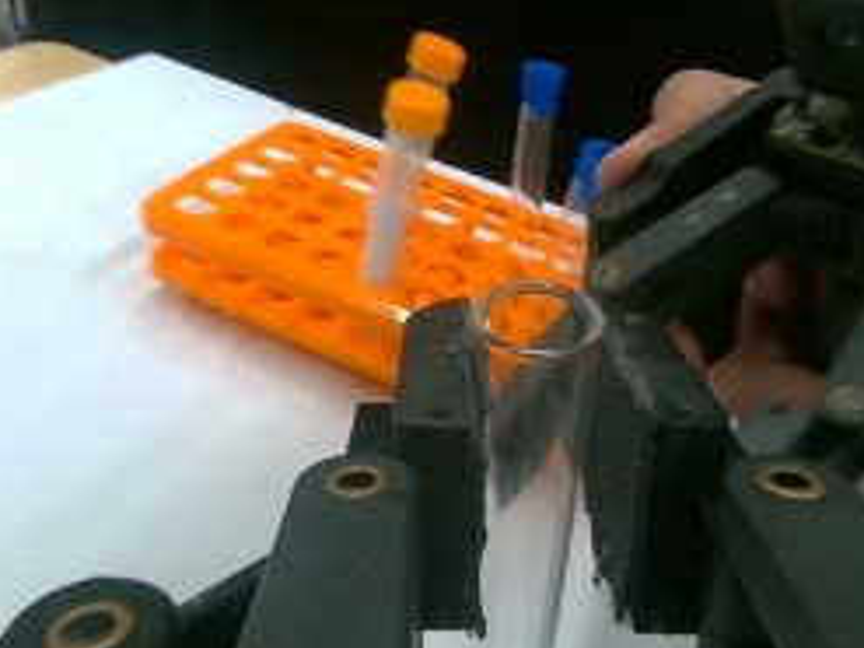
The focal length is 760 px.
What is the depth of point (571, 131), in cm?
103.8
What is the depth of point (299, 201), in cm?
35.1
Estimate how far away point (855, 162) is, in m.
0.15
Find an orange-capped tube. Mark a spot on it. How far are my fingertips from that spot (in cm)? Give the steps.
Where the fingertips would meet: at (515, 367), depth ≈ 11.2 cm
Orange-capped tube: at (414, 113), depth ≈ 25.7 cm
Forward = object depth - fingertip depth = 25.7 - 11.2 = 14.5 cm
Right of the fingertips ≈ -2.1 cm
Down from the fingertips ≈ -8.3 cm
Straight-line distance = √(forward² + right² + down²) = √(14.5² + (-2.1)² + (-8.3)²) = 16.8 cm
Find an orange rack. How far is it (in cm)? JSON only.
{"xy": [260, 218], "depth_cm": 33.2}
